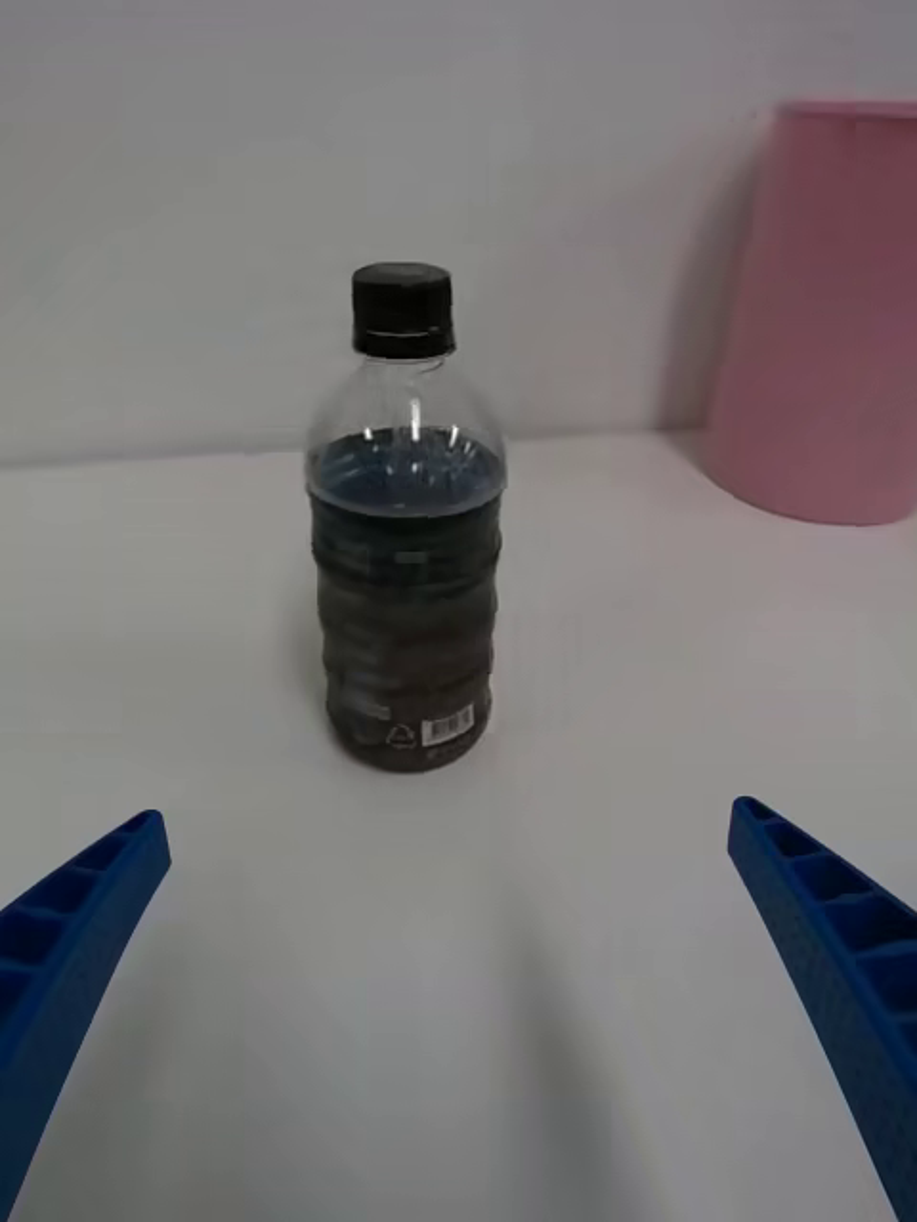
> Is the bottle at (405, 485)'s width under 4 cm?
Nope.
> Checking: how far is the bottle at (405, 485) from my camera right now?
23.2 cm.
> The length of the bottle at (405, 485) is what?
18.2 cm.
